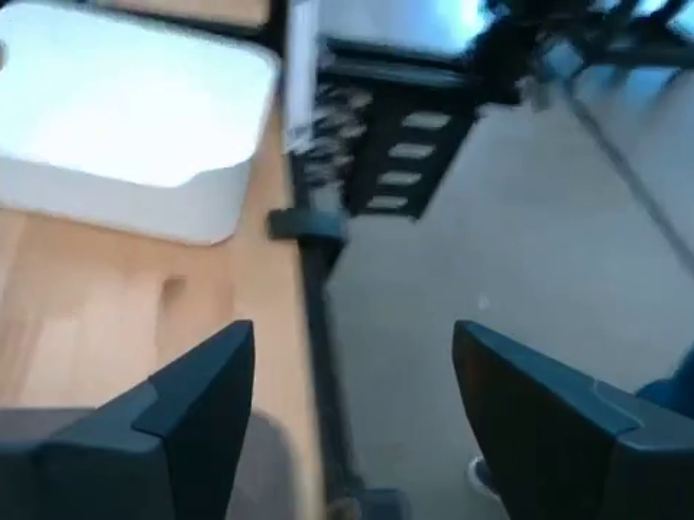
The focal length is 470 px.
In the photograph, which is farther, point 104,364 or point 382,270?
point 382,270

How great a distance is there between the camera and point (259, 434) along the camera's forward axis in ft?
0.856

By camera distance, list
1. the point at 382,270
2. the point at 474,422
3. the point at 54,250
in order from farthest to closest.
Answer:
the point at 382,270 → the point at 54,250 → the point at 474,422

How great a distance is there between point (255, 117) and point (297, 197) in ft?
0.265

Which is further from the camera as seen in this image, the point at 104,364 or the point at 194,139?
the point at 194,139

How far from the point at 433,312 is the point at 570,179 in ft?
3.046

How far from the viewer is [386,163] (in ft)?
1.866

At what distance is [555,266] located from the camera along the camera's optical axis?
146.2 cm

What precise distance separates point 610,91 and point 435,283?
1692mm

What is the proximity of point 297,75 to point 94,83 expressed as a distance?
0.557ft

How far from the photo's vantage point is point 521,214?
62.44 inches

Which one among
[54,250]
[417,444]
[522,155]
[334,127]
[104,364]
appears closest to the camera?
[104,364]

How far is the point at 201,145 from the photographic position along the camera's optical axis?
1.078 ft

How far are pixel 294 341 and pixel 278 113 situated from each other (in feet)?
0.831

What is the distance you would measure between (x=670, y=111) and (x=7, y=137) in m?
2.777

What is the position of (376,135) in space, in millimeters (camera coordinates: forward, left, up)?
(534, -32, 141)

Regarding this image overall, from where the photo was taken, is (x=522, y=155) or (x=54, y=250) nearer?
(x=54, y=250)

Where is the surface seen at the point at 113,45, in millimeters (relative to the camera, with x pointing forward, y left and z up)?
(330, 172, 158)

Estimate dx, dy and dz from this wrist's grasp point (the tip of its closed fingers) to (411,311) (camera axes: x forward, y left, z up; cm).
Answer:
(111.1, -16.1, -11.2)

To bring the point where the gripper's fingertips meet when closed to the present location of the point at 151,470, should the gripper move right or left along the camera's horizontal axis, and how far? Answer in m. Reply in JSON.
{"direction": "left", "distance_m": 0.024}

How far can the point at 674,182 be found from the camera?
1.925 metres

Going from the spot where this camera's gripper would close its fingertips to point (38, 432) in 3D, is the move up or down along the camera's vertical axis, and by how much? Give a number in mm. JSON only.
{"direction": "down", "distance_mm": 70}

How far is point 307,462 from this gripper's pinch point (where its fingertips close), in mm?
178

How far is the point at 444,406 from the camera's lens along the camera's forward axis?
3.528 ft

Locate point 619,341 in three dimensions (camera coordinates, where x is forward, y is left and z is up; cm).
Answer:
(132.7, -73.7, -22.2)

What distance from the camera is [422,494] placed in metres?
0.947

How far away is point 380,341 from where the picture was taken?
1.141m
